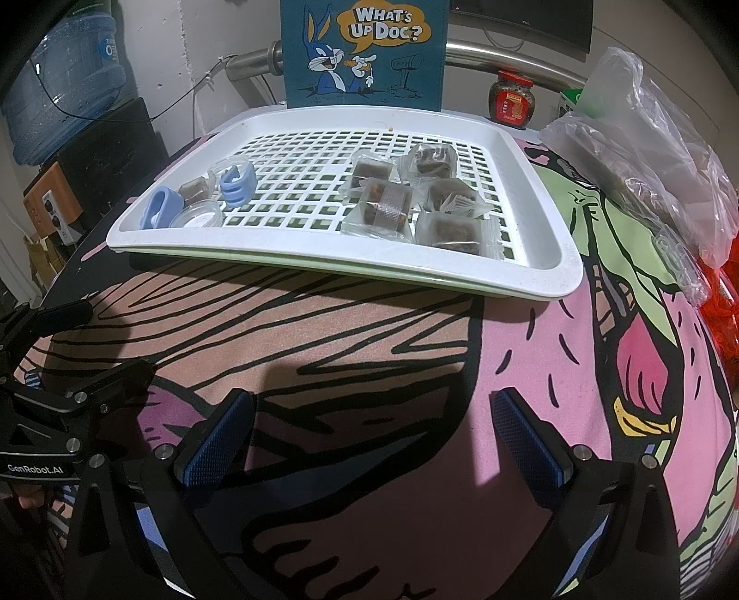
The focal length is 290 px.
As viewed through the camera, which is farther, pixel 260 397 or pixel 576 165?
pixel 576 165

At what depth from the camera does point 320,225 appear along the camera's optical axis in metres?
0.17

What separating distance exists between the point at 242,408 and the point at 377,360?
0.06 meters

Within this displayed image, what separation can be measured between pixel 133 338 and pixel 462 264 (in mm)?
191

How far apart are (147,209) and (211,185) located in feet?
0.18

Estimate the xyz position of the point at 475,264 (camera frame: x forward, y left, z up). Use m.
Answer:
(0.110, -0.043, 0.018)

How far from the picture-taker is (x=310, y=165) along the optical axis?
219 mm

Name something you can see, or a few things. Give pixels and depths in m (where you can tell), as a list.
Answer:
- water jug [69,78]
- cartoon rabbit sign [364,53]
- clear bag [647,153]
- metal rail [508,57]
- red-lidded jar [511,98]: 0.332 m

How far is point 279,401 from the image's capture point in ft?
0.37

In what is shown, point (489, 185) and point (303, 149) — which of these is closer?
point (489, 185)

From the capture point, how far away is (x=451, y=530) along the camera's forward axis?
0.08 meters

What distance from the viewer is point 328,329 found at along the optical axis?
0.14 meters

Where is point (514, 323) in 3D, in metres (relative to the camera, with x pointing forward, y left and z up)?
(0.136, -0.075, -0.007)

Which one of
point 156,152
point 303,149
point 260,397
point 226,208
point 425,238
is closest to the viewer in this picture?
point 260,397

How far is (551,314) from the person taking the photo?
0.14 m

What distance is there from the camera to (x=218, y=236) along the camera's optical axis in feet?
0.40

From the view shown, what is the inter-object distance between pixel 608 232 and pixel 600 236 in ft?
0.08

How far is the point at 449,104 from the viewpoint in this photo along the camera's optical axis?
0.43 metres
